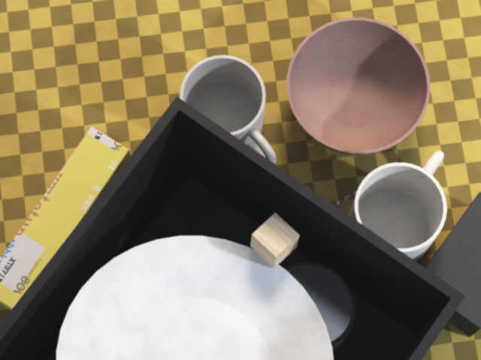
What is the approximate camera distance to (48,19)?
4.544 feet

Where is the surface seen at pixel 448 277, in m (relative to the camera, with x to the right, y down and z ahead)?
(0.200, 0.094, 1.256)

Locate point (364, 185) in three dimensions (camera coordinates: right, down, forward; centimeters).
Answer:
(11.9, 0.5, 125.5)

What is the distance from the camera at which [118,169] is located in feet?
4.311

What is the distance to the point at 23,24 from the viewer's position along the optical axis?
4.539 ft

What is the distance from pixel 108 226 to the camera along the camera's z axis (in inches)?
45.95

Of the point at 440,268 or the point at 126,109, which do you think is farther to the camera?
the point at 126,109

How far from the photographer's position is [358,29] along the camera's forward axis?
133.9cm

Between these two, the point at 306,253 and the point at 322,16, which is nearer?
the point at 306,253

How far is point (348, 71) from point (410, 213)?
164 millimetres

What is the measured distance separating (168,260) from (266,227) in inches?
3.65

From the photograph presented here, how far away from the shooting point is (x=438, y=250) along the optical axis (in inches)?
49.72

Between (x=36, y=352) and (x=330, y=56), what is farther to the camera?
(x=330, y=56)

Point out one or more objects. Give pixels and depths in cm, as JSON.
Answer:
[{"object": "box", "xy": [463, 267], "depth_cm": 125.8}]

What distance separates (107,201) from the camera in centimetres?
110.8

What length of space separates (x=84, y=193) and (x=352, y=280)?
27.8cm

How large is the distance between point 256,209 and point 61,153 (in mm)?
222

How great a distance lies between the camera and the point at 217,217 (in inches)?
52.26
